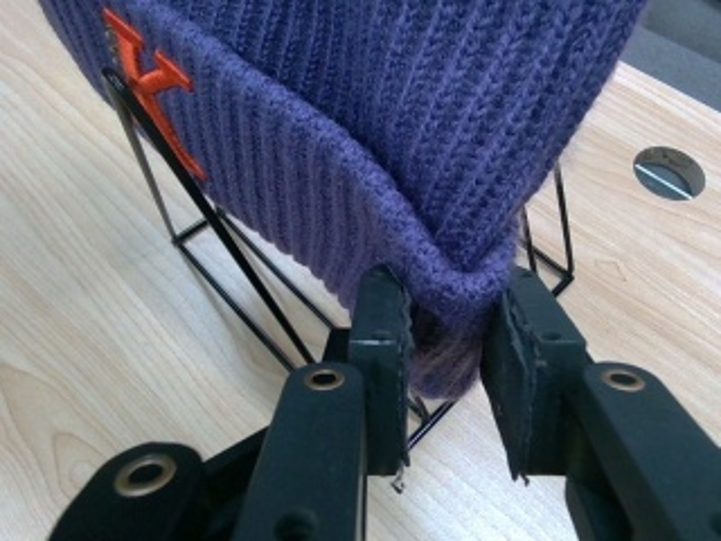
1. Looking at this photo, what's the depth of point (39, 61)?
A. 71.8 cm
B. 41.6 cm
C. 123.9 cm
B
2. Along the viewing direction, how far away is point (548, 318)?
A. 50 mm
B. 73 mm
B
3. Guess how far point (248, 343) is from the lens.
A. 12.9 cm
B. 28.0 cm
B
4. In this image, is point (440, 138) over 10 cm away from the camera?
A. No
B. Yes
A
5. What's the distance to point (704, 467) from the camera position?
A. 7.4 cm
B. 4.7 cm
B
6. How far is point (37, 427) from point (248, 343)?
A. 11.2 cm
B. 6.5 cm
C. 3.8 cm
A
